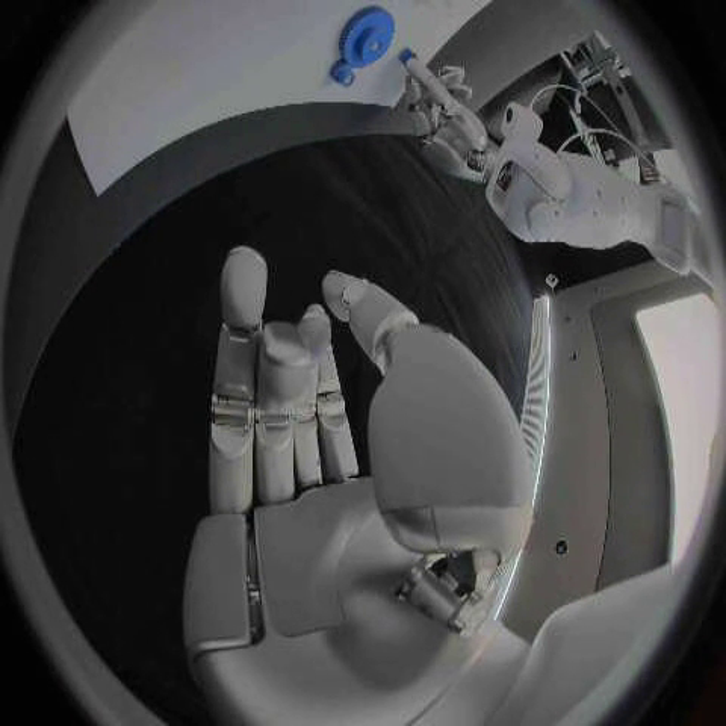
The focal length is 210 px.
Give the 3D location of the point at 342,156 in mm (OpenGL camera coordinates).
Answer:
(-64, 712, -708)

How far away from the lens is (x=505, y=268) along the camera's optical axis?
62.77 inches

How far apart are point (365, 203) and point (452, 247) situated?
638 mm

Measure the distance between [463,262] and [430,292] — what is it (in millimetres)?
449

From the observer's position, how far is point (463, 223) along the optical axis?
120.2 centimetres

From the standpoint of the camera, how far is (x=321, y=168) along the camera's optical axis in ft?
2.141

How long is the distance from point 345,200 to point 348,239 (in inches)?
5.73

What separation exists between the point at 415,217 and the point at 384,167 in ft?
0.848

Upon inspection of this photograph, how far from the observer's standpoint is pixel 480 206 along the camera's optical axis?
1.419 metres

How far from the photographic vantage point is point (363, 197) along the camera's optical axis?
0.757 m

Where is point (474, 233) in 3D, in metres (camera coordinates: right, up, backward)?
(0.881, 0.778, -1.275)

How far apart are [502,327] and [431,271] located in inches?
37.21

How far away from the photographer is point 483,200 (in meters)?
1.479

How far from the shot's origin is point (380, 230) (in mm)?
792

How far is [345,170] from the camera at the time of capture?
28.08 inches

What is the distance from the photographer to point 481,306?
1.224 m

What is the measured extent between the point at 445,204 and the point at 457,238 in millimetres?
192

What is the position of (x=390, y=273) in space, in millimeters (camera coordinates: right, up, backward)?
(139, 296, -808)
